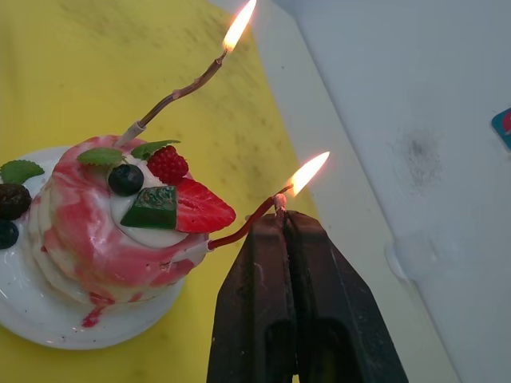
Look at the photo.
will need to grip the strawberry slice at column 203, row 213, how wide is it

0.023 m

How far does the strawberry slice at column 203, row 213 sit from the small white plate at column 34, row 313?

0.096 m

